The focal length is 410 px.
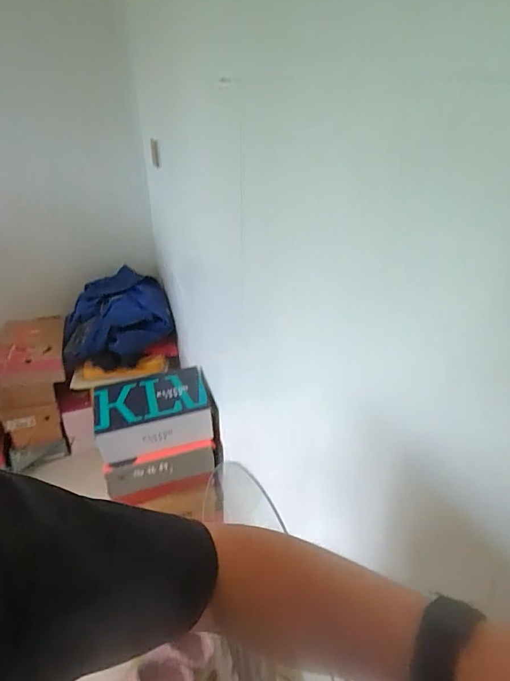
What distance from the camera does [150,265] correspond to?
1.99 m

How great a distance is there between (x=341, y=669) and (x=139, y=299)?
1.73 metres

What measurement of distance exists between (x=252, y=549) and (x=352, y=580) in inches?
2.97

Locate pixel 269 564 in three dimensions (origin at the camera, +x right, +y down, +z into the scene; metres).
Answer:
(0.011, 0.160, 0.294)

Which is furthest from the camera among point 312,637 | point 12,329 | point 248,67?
point 12,329

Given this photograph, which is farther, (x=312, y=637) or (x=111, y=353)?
(x=111, y=353)

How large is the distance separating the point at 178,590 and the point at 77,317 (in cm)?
171.7

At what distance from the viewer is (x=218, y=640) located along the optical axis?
1.16 meters

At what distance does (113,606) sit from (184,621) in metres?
0.05

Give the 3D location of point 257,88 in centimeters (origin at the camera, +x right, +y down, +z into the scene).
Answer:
(0.6, -52.1, 83.9)

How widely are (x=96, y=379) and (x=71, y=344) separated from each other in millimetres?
185

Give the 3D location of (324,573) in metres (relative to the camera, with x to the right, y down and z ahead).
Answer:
(0.047, 0.156, 0.276)

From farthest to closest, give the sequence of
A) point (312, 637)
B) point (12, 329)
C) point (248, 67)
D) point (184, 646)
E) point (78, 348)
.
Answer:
point (12, 329) > point (78, 348) > point (184, 646) > point (248, 67) > point (312, 637)

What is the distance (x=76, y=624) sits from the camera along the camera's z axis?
0.898ft

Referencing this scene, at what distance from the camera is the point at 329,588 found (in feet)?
0.88

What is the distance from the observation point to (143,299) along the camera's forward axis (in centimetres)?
184.1

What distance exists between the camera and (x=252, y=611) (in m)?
0.28

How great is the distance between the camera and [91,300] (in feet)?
5.88

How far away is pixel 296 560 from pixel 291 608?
28 millimetres

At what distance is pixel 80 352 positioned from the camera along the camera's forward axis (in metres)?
1.77

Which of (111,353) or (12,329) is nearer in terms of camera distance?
(111,353)

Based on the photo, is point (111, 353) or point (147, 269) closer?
point (111, 353)

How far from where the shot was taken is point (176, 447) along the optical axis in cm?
122.5
